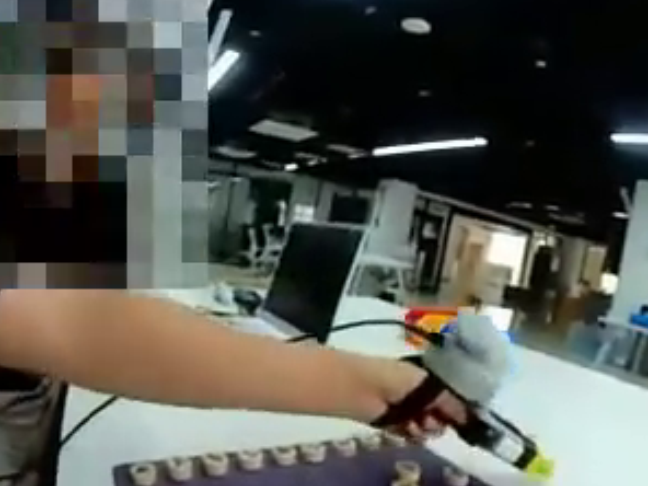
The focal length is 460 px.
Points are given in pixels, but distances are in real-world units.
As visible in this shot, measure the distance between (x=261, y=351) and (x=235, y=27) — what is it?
13.356 ft

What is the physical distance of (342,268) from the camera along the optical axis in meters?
0.856

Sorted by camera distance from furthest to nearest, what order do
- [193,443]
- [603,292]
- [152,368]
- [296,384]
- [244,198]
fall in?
[244,198]
[603,292]
[193,443]
[296,384]
[152,368]

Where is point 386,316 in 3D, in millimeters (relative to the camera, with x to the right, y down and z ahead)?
(212, 249, 1547)

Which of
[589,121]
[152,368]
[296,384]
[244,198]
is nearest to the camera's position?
[152,368]

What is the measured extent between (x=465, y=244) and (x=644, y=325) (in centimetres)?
288.5

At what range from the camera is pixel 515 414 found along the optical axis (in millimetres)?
658

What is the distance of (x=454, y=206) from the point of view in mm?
5599

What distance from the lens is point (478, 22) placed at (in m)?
2.862

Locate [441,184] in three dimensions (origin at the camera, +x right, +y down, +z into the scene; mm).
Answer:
(1450, -753, 5722)

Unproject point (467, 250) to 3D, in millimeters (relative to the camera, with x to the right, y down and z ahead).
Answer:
(1758, 81, 5501)

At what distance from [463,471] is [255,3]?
3.701 metres

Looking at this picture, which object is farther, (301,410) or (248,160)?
(248,160)

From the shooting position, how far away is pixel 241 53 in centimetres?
433.3

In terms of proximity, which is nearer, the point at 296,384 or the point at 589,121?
the point at 296,384

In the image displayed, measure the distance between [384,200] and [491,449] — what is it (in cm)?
559.3

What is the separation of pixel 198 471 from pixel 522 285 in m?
5.404

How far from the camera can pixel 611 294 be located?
4.732 m

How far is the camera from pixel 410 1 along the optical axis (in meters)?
2.864

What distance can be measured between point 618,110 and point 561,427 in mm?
3716

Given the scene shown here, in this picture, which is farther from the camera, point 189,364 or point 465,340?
point 465,340

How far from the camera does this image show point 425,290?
5.601 m

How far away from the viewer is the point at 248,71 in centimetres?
474.9
